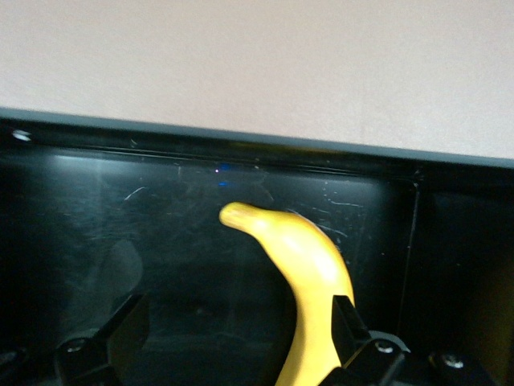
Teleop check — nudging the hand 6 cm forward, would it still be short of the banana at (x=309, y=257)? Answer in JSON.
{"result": false}
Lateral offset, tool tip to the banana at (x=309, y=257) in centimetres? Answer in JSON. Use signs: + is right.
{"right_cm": 4.2}
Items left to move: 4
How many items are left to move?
There are 4 items left to move.
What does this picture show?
A yellow banana lies in a shiny, scratched black tray beside a pale surface, with the dark fingers of a gripper at the bottom edge.
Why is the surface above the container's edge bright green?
It isn't green; it's a pale beige-pink.
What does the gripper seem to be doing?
Picking up or placing an item
